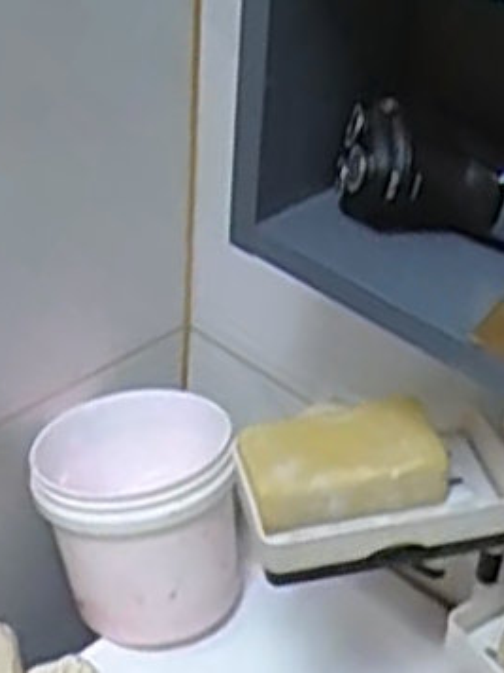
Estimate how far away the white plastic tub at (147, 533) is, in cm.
76.9
